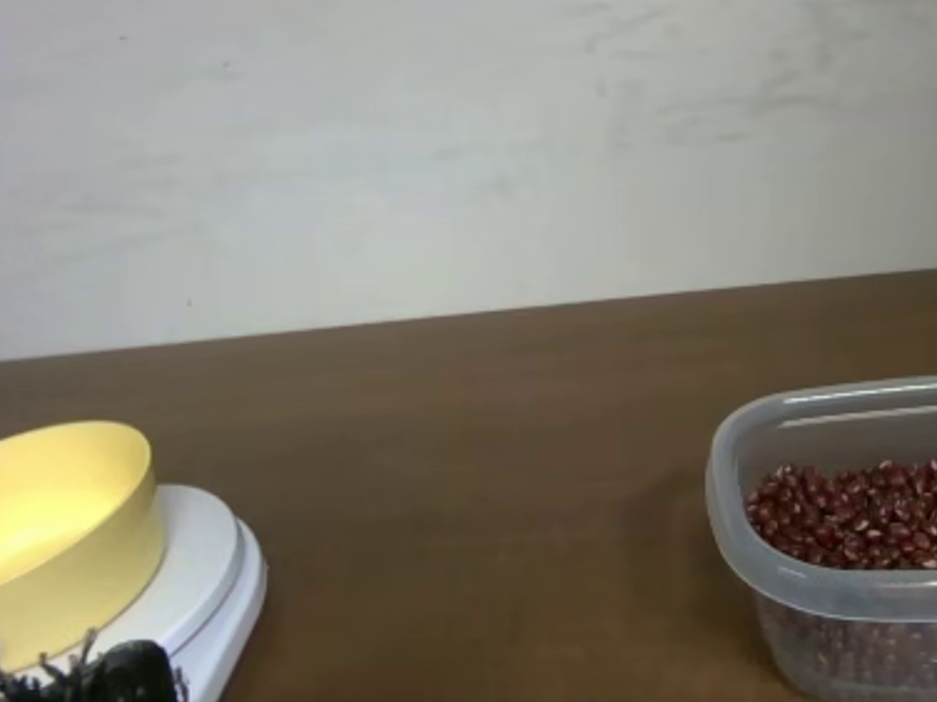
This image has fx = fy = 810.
Operator: is the scale at (x=193, y=611) on the left or right of the robot's hand in this shot?
Robot: left
Operator: which way from the jaws is the bowl at (x=6, y=546) in the image, right or left?
Robot: left
